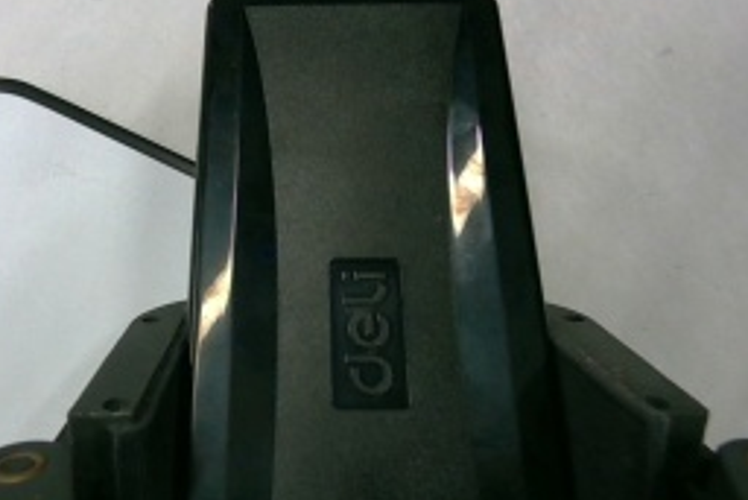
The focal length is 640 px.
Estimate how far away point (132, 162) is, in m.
0.130
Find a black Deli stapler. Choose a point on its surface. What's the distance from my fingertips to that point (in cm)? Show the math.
Where the fingertips would meet: at (358, 346), depth ≈ 11.4 cm
Black Deli stapler: at (363, 317), depth ≈ 8.0 cm
Ahead = object depth − fingertip depth = 8.0 − 11.4 = -3.4 cm
Right of the fingertips ≈ -0.2 cm
Down from the fingertips ≈ -0.6 cm
Straight-line distance = √(ahead² + right² + down²) = √((-3.4)² + (-0.2)² + (-0.6)²) = 3.5 cm
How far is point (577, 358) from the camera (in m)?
0.076
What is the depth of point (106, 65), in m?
0.144
